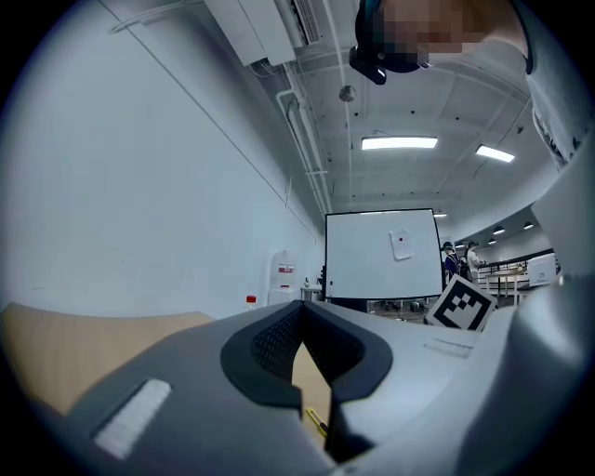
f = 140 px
Looking at this photo, what's the depth of the spot at (308, 244)?
A) 5.6 meters B) 10.1 meters C) 18.1 meters D) 3.2 meters
Answer: D) 3.2 meters
What's the camera depth reading for the spot at (400, 313)?
A) 0.7 meters B) 1.4 meters C) 2.8 meters D) 5.3 meters
Answer: C) 2.8 meters
I want to know how far the spot at (336, 229) is from the spot at (418, 249).
A) 1.7 meters B) 0.4 meters C) 0.8 meters
Answer: C) 0.8 meters
From where the camera stands, is the spot at (418, 249) or the spot at (265, 195) closer?
A) the spot at (418, 249) B) the spot at (265, 195)
Answer: A) the spot at (418, 249)
What's the extra depth of the spot at (370, 286) beyond the spot at (181, 216)?
A) 0.5 meters B) 0.9 meters
Answer: A) 0.5 meters
what depth is the spot at (336, 229) at
A) 0.9 meters B) 2.2 meters C) 0.5 meters D) 1.4 meters
Answer: D) 1.4 meters
